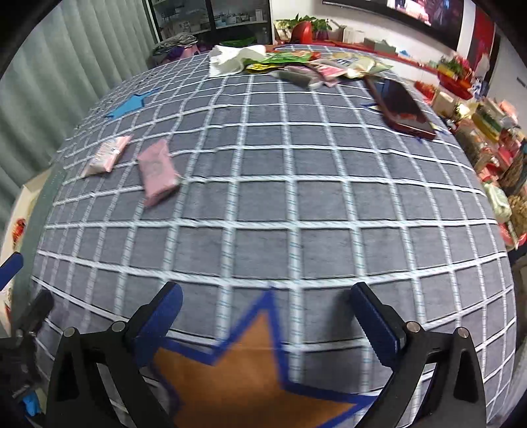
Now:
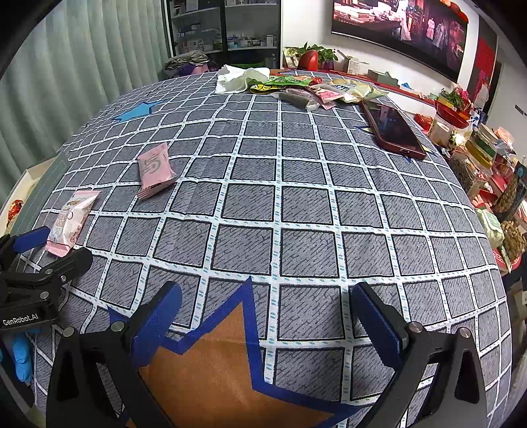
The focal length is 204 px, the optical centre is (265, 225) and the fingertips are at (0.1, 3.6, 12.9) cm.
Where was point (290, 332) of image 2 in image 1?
[315, 335]
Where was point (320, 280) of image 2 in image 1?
[340, 280]
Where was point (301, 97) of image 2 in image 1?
[302, 75]
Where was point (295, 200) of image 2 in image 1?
[309, 196]
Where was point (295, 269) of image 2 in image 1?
[316, 271]
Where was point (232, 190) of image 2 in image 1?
[242, 188]
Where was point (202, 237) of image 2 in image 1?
[217, 245]
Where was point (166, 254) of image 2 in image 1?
[182, 265]
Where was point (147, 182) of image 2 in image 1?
[151, 187]
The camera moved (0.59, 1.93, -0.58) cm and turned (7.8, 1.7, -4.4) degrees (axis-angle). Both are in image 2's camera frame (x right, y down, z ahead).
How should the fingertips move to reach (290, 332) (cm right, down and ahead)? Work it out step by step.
Same point in image 1: (315, 335)
Lens distortion: too large to triangulate
Estimated depth ≈ 9.7 cm
Right of the camera ≈ 1.3 cm
Down from the camera ≈ 5.7 cm
Offset = (right, down, depth) - fingertips = (1.3, 5.7, 9.7) - (0.1, 3.6, 12.9) = (1.2, 2.1, -3.2) cm
Would closing now pinch that exact spot? maybe
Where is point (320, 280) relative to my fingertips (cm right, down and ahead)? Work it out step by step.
Same point in image 1: (340, 280)
Lens distortion: small
Corrected for the turn = (340, 280) rotated by (-7.8, -1.7, 4.4) degrees = (331, 316)
Parallax in y = 316 - 280 = 36 px
Pixels from centre = 316 - 225 = 91 px
Depth = (focal length * move down - pixels from centre * move ahead) / parallax = (204 * 1.93 - 91 * (-0.58)) / 36 = (393.72 - (-52.78)) / 36 = 446.5 / 36 = 12.4 cm
Right of the camera ≈ 3.6 cm
Down from the camera ≈ 3.5 cm
Offset = (right, down, depth) - fingertips = (3.6, 3.5, 12.4) - (0.1, 3.6, 12.9) = (3.5, -0.1, -0.5) cm
Would closing now pinch that exact spot? maybe
